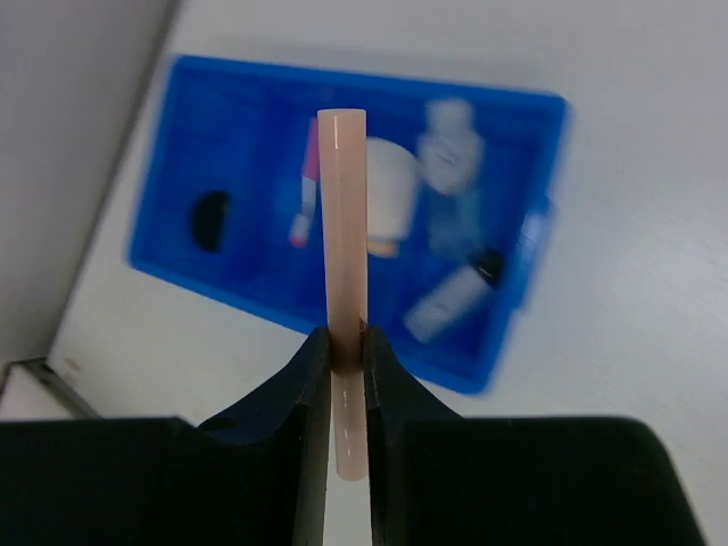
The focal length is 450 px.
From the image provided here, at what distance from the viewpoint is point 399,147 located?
377mm

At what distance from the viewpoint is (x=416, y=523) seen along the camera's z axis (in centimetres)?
3.1

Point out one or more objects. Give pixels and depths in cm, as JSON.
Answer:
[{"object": "beige stick", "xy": [344, 228], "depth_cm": 12.3}]

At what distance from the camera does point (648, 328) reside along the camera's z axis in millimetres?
324

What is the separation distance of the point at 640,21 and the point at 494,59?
10.7 cm

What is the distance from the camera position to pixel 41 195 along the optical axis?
563 mm

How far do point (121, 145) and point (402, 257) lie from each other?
47.7cm

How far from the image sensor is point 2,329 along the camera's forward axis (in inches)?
23.25

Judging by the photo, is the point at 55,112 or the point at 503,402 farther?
the point at 55,112

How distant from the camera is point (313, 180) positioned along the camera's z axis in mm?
423

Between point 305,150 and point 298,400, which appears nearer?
point 298,400

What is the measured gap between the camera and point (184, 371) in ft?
1.61

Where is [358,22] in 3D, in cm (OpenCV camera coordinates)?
(-0.7, -24.2, 42.4)

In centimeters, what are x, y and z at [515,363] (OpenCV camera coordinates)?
(12.0, 7.0, 35.9)

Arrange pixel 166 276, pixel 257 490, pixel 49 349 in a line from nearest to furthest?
pixel 257 490 < pixel 166 276 < pixel 49 349

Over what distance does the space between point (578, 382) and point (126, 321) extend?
48.6 centimetres

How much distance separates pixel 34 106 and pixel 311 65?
13.29 inches

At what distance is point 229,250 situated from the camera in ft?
1.35
